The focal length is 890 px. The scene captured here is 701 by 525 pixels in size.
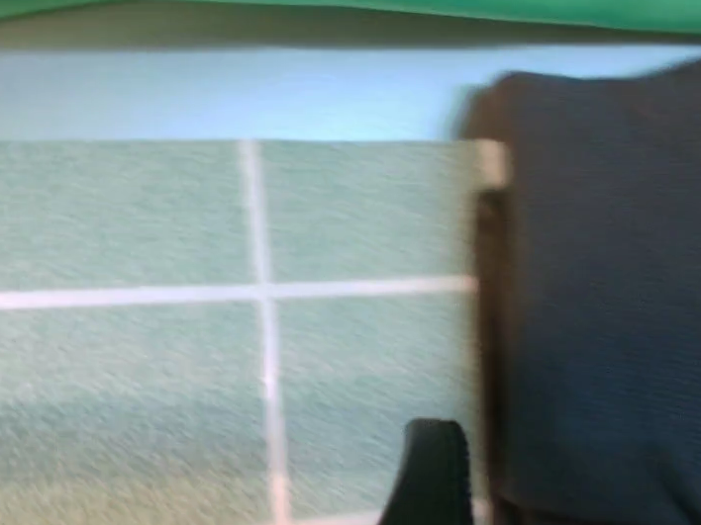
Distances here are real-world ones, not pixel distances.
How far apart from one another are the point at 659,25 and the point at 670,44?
1.3 cm

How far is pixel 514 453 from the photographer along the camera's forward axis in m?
0.102

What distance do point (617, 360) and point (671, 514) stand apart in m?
0.027

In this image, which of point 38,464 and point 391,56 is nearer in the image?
point 38,464

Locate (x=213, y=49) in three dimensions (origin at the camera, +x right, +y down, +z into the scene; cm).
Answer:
(-2.3, -3.6, 15.1)

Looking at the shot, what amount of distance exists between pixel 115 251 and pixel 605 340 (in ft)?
0.269

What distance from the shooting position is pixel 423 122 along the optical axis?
0.526ft

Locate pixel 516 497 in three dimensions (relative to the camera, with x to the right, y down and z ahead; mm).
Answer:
(17, 25, 93)

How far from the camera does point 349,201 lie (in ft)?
0.502

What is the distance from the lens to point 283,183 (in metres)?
0.150

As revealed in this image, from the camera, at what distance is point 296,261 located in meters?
0.148

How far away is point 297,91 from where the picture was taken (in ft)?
0.504

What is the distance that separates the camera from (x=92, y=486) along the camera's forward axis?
13.2cm

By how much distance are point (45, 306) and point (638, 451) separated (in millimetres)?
98

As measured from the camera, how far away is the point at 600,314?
0.499 ft

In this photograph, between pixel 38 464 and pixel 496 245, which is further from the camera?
pixel 496 245

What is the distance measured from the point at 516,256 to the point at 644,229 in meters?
0.026

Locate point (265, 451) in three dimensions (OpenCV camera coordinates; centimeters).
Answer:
(-1.3, 3.0, 14.1)

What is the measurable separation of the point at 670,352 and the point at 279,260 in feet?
0.226

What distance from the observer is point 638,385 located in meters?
0.151
